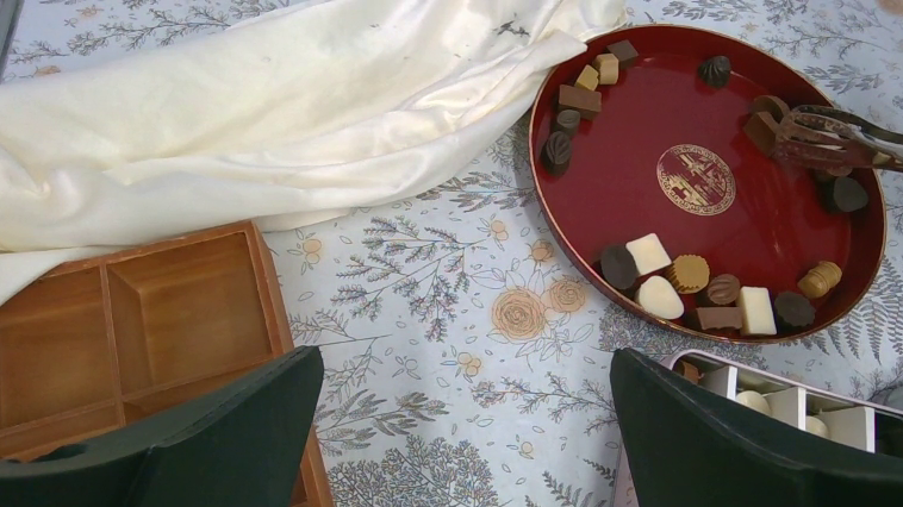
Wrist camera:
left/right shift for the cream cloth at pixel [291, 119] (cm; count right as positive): -13.2
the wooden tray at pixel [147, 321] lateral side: left
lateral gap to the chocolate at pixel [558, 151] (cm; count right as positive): 6.8
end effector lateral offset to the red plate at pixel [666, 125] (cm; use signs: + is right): 17.1
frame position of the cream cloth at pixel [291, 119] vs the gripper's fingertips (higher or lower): higher
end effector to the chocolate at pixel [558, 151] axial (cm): 26.5
